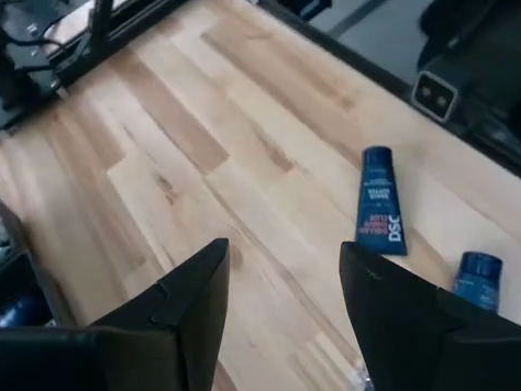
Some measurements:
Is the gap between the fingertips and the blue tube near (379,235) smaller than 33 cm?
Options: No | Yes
Yes
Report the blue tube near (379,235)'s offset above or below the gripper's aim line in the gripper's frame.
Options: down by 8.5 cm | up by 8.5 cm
down by 8.5 cm
